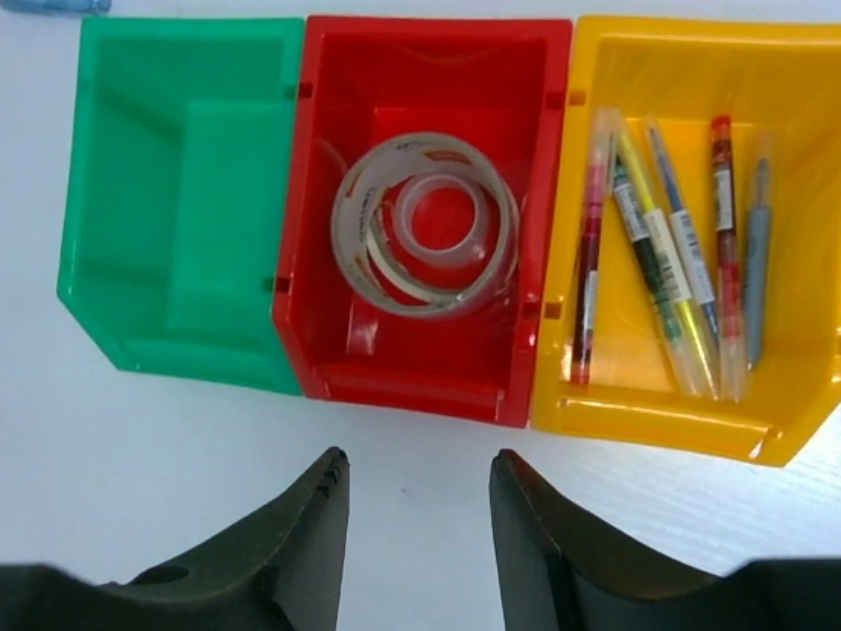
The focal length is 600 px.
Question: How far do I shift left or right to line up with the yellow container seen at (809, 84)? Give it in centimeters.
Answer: Looks like 16.1 centimeters right.

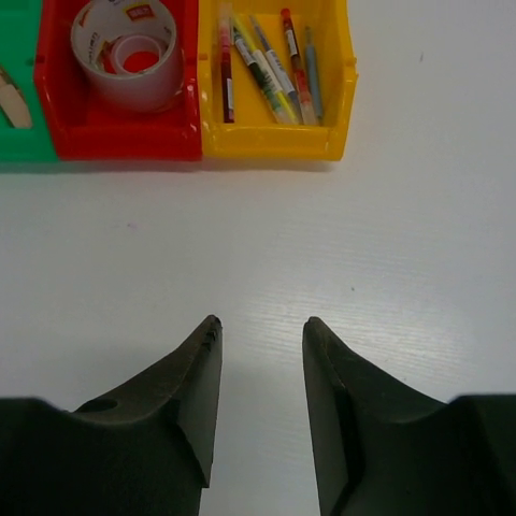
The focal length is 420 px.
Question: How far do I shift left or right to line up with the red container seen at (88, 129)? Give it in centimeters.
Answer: Looks like 13.7 centimeters left.

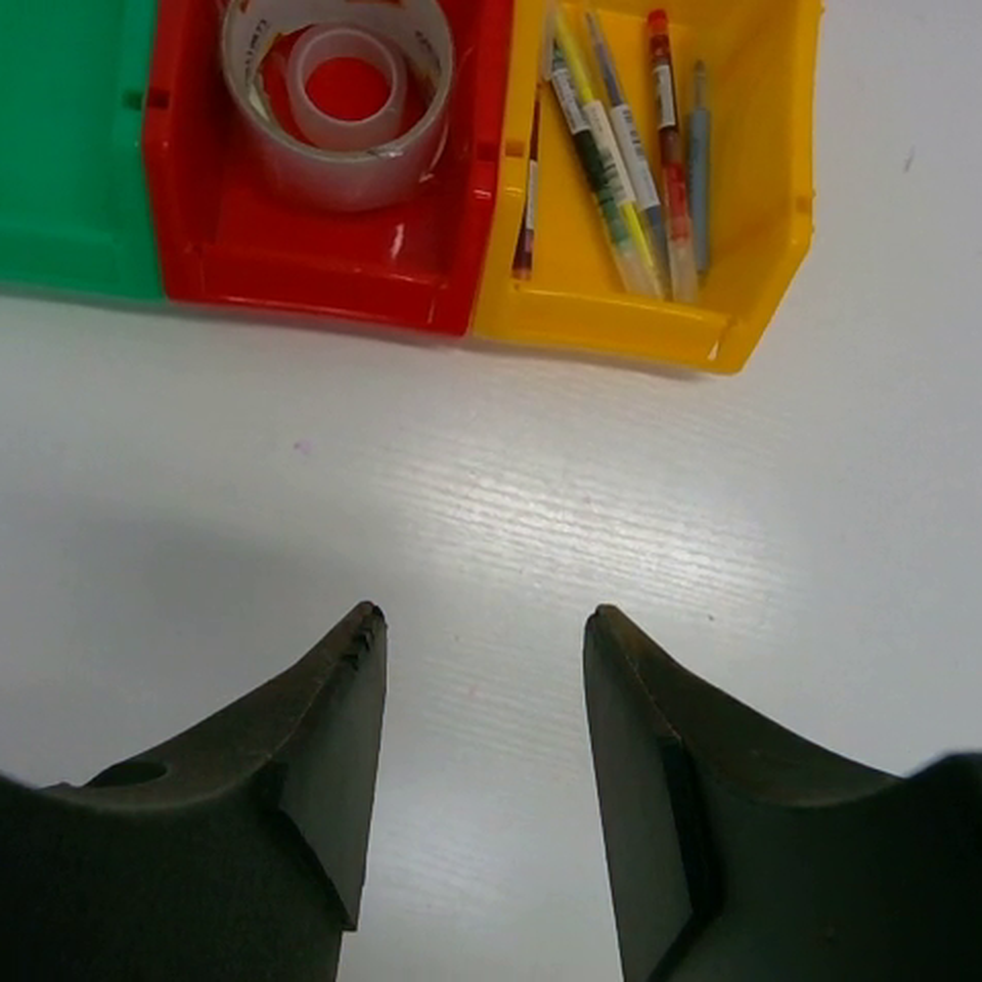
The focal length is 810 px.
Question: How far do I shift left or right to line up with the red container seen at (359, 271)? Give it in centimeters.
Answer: Looks like 4.7 centimeters left.

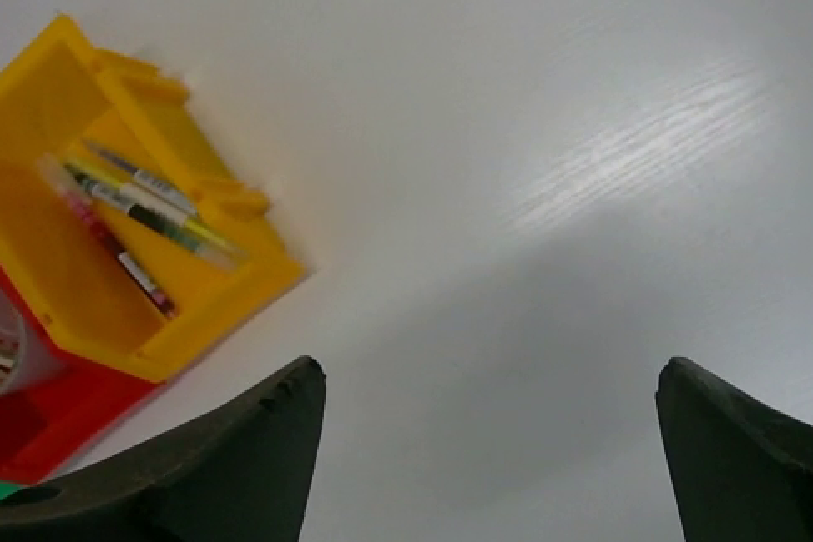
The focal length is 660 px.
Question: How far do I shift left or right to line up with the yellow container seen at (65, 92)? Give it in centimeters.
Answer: Looks like 24.8 centimeters left.

